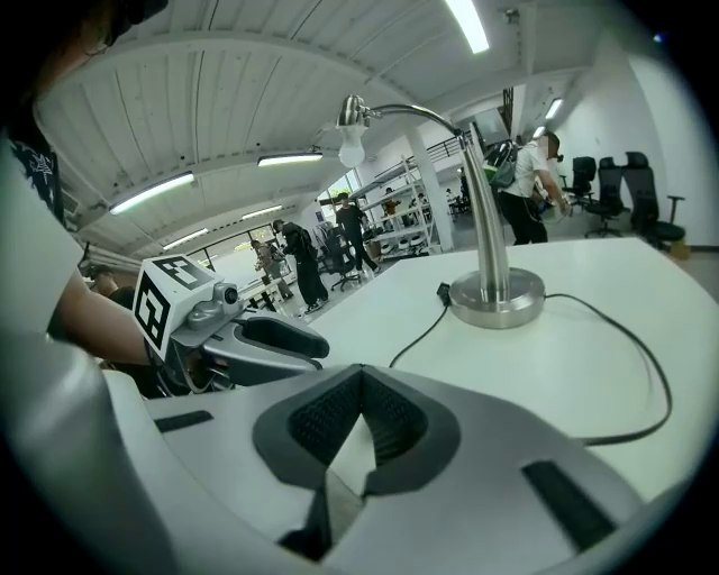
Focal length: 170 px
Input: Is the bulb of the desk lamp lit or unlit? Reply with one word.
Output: Unlit
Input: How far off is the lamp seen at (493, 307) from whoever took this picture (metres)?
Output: 0.20
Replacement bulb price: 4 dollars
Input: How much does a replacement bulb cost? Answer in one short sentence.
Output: A replacement bulb costs 4 dollars.
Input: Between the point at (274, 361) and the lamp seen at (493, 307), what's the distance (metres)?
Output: 0.26
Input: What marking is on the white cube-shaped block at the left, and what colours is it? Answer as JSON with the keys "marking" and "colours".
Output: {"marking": "square code-like markers", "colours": ["black", "white"]}
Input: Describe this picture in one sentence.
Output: A gripper is held over a white table with a silver desk lamp on it, in a large bright room where several people are standing and working.
